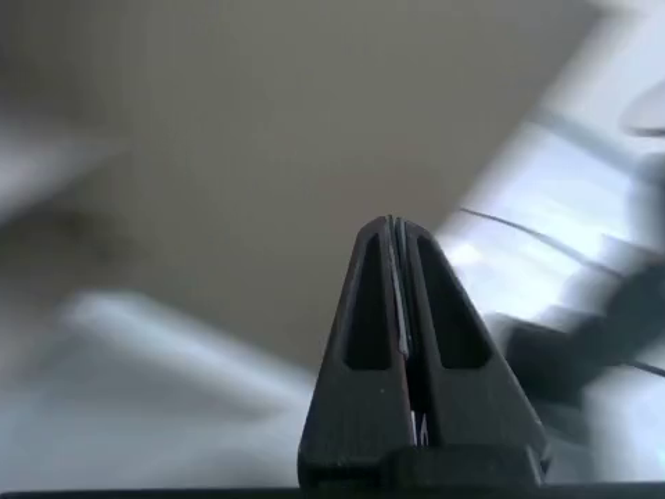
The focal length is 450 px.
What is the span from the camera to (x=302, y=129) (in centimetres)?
46.8

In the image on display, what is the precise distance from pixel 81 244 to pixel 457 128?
54.3 centimetres

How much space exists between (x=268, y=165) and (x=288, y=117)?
6.6cm

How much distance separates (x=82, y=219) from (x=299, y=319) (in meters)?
0.328

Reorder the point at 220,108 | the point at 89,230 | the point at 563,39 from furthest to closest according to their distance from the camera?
the point at 89,230
the point at 220,108
the point at 563,39

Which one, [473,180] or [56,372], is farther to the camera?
[56,372]

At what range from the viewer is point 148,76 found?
18.33 inches

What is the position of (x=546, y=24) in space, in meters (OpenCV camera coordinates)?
(0.174, -0.184, 0.357)

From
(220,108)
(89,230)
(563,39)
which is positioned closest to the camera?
(563,39)

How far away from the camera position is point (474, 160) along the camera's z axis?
449 mm

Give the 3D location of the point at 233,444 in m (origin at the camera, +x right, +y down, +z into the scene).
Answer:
(-0.165, 0.326, 0.762)

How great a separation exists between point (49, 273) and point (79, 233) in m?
0.104

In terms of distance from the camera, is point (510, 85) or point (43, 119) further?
point (43, 119)

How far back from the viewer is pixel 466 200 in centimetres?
48.0

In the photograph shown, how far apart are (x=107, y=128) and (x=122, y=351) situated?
0.425m

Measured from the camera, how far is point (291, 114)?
1.508 ft

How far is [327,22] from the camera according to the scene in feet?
1.293

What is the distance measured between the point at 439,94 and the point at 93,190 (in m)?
0.443

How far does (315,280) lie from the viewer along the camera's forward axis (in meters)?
0.617

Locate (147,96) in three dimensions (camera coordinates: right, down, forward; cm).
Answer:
(-19.0, -15.8, 48.0)

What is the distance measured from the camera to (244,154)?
1.650ft

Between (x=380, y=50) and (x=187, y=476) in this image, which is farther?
(x=187, y=476)

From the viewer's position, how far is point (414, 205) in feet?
1.639
